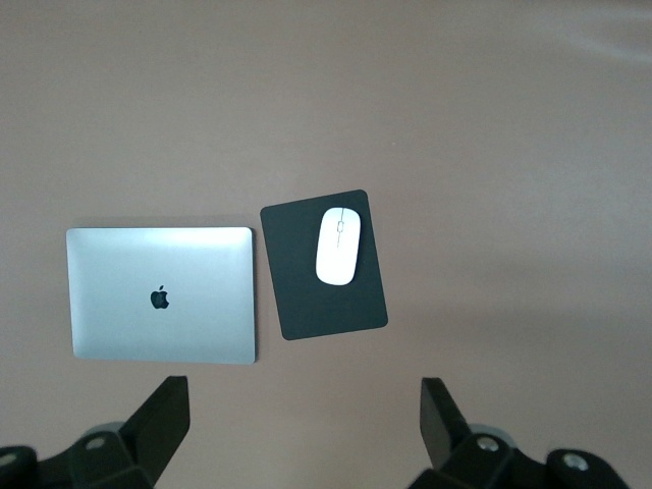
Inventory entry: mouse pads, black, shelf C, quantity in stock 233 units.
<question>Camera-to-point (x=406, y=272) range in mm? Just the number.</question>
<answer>587</answer>
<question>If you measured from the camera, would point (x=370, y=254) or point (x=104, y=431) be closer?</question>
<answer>point (x=104, y=431)</answer>
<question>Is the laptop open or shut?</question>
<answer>The laptop is shut.</answer>
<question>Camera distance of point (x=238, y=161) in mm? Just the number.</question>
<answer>599</answer>
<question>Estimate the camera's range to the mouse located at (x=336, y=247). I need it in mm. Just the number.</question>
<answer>575</answer>
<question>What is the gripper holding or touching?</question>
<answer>The gripper isn't holding or touching anything.</answer>
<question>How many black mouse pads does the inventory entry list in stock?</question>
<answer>The entry lists 233 units in stock.</answer>
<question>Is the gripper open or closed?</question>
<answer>It is open.</answer>
